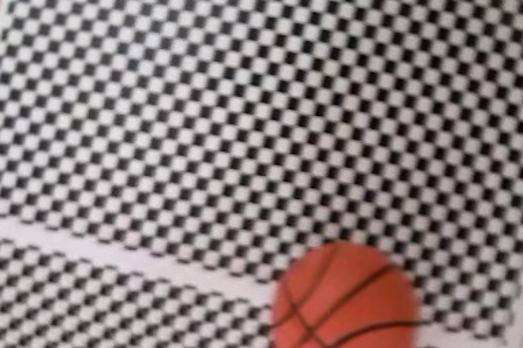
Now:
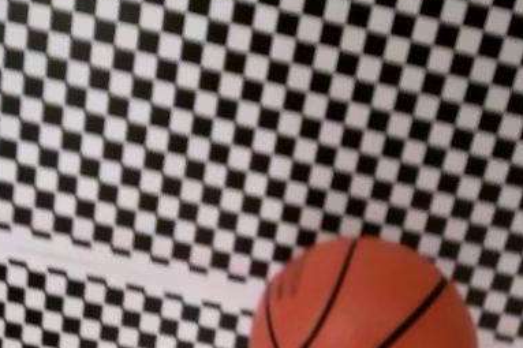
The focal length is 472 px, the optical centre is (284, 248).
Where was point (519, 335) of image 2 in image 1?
[463, 327]
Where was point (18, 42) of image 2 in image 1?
[131, 124]
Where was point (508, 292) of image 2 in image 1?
[450, 294]
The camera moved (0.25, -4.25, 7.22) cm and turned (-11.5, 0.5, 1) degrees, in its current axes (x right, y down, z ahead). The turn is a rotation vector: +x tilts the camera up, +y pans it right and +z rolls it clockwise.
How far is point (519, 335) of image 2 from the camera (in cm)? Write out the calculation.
Match in image 1: (463, 327)
Lens distortion: small
Without the rotation = (463, 327) rotated by (11.5, -0.5, -1) degrees = (457, 228)
Parallax in y = 228 - 335 = -107 px
Pixels from centre = 228 - 248 = -20 px
Depth = (focal length · move down - pixels from centre · move ahead) / parallax = (472 · (-4.25) - (-20) · 7.22) / (-107) = (-2006 - (-144.4)) / (-107) = -1861.6 / (-107) = 17.4 cm
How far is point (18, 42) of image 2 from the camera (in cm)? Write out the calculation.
Match in image 1: (131, 124)
Lens distortion: small
Without the rotation = (131, 124) rotated by (11.5, -0.5, -1) degrees = (111, 18)
Parallax in x = 111 - 18 = 93 px
Pixels from centre = 111 - 284 = -173 px
Depth = (focal length · move right - pixels from centre · move ahead) / parallax = (472 · 0.25 - (-173) · 7.22) / 93 = (118 - (-1249.06)) / 93 = 1367.06 / 93 = 14.7 cm
